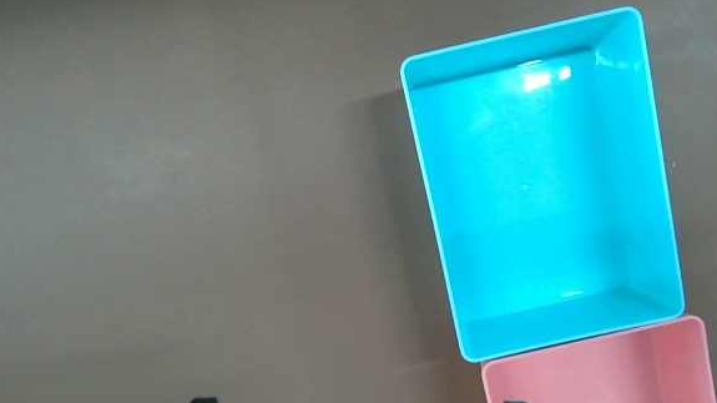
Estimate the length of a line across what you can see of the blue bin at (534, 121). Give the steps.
Real size ≈ 25.6 cm
Edges: (430, 210), (663, 160)
Apparent size = √((663 - 430)² + (210 - 160)²) = 238 px
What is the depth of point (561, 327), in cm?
53.8
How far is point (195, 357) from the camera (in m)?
0.618
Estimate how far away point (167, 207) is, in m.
0.595
